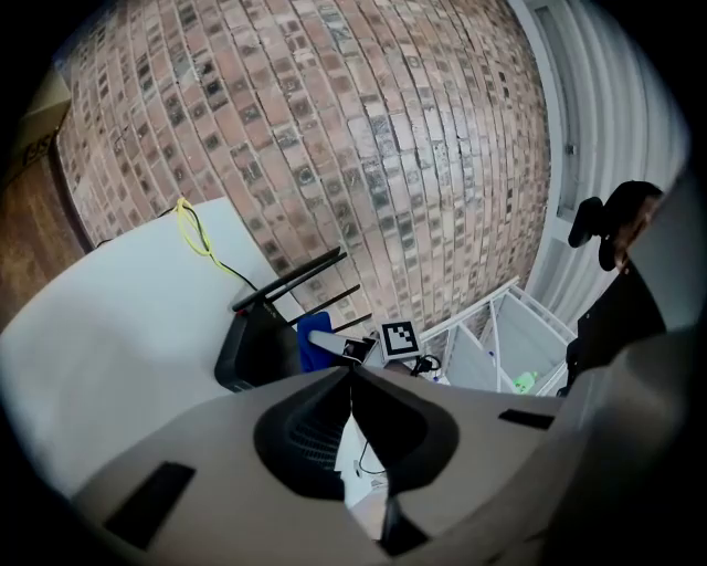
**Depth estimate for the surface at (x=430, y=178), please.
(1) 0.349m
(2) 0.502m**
2

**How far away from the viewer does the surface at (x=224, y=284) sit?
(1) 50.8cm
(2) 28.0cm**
2

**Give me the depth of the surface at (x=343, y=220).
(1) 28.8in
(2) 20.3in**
2

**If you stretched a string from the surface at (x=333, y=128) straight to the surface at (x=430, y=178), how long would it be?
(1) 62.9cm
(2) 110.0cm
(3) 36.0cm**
3

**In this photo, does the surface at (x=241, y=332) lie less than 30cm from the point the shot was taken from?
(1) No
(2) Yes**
2

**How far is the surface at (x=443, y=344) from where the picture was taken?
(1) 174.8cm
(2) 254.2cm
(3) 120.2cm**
3

